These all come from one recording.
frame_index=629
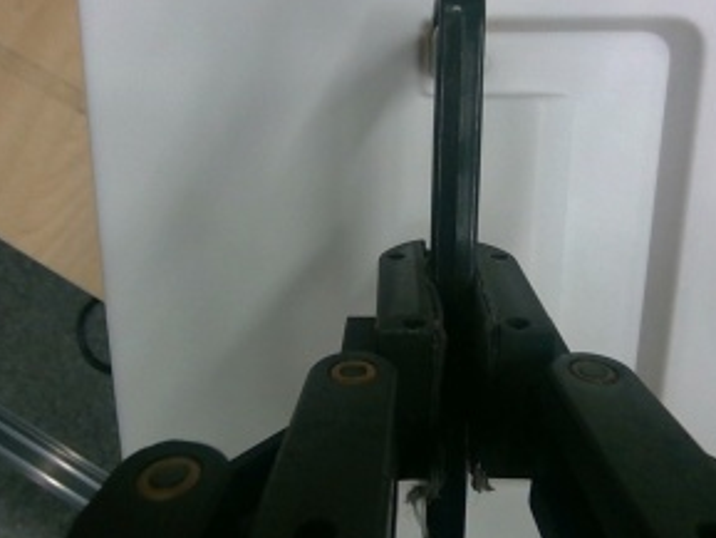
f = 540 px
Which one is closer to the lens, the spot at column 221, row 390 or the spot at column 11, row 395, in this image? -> spot at column 221, row 390
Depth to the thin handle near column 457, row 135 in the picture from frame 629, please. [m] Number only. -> 0.086
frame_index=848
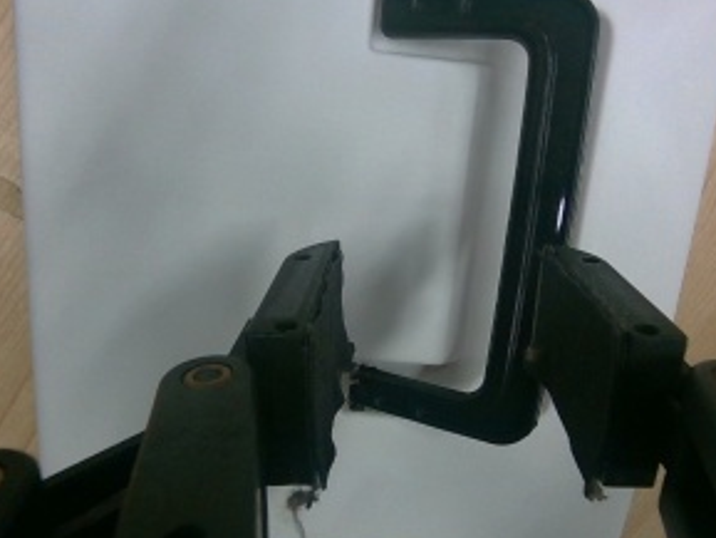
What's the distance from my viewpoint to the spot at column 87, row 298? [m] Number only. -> 0.144
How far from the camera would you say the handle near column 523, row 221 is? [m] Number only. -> 0.121
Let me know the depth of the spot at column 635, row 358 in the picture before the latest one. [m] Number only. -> 0.234
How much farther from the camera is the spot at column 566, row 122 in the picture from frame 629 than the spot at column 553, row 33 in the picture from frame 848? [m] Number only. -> 0.108
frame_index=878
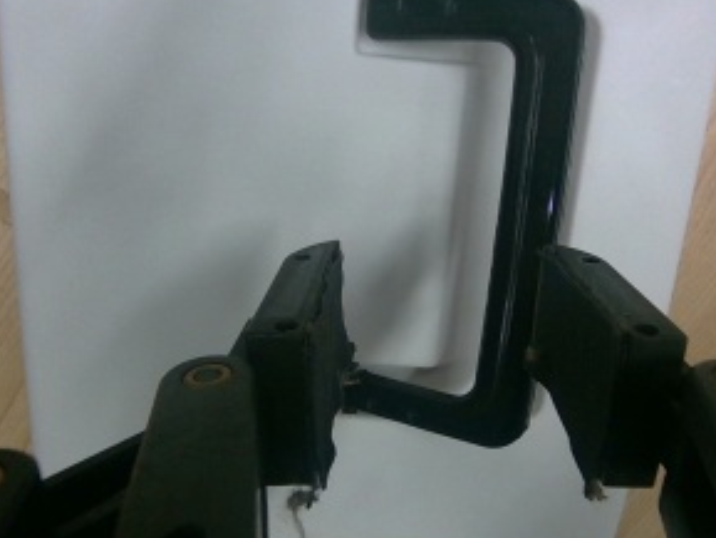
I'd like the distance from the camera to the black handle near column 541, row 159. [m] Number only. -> 0.115
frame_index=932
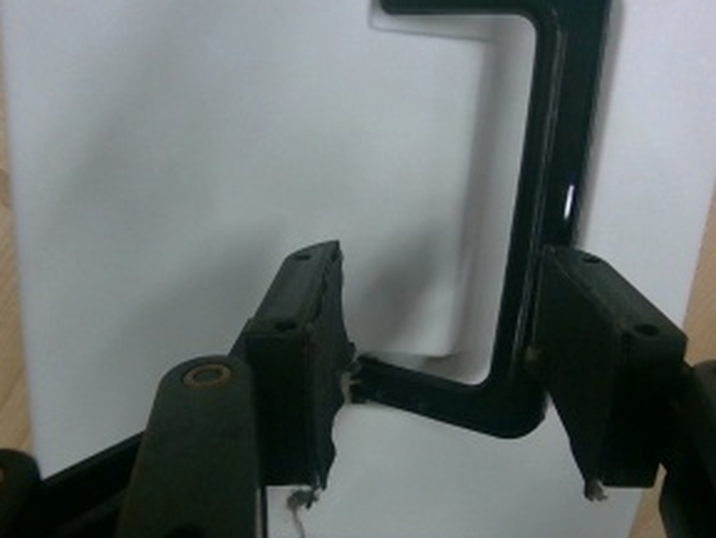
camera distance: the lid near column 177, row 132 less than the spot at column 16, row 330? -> yes
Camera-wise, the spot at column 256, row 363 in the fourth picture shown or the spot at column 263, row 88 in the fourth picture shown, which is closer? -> spot at column 256, row 363 in the fourth picture shown
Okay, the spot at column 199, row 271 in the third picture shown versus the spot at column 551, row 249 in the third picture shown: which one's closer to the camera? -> spot at column 551, row 249 in the third picture shown
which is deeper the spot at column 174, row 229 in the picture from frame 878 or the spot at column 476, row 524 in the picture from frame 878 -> spot at column 476, row 524 in the picture from frame 878
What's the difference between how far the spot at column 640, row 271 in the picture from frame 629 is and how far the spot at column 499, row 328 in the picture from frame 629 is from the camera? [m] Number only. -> 0.151
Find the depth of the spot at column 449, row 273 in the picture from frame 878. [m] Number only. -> 0.143
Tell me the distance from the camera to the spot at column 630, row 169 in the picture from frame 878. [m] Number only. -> 0.136
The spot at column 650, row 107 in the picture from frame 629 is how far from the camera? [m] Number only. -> 0.216
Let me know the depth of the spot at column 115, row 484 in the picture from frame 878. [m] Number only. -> 0.070
